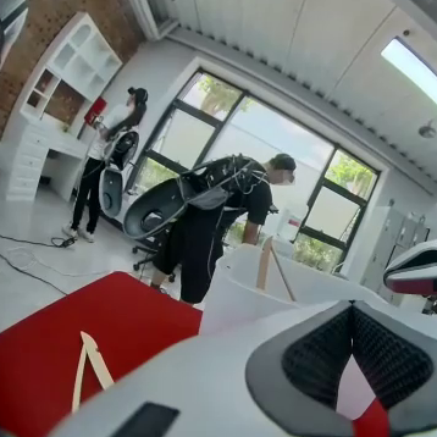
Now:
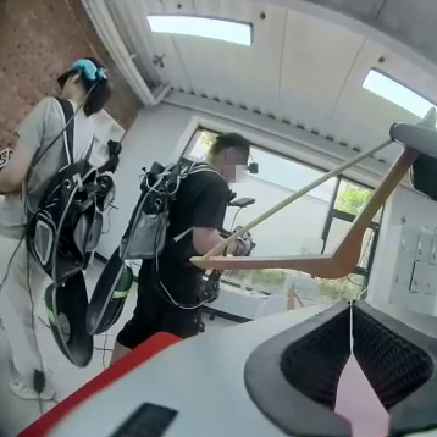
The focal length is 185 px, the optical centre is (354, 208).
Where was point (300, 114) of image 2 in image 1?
[309, 72]
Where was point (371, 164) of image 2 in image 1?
[371, 139]
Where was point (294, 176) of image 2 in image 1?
[289, 137]
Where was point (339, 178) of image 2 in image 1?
[336, 148]
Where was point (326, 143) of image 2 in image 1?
[329, 108]
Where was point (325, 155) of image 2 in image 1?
[325, 120]
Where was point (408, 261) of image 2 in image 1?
[388, 244]
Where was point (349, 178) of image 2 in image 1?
[346, 150]
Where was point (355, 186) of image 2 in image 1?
[350, 159]
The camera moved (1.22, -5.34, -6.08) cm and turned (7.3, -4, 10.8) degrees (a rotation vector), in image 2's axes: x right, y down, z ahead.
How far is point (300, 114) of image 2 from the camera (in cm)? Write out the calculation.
Match in image 1: (309, 72)
Lens distortion: too large to triangulate
Depth by eye ≈ 246.8 cm
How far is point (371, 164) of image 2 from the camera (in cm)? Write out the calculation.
Match in image 1: (371, 139)
Lens distortion: small
Corrected for the turn = (371, 139) rotated by (-7.3, 4, -10.8) degrees = (372, 161)
Shift in y = 161 - 164 = -3 px, too small to triangulate
Depth by eye ≈ 316.5 cm
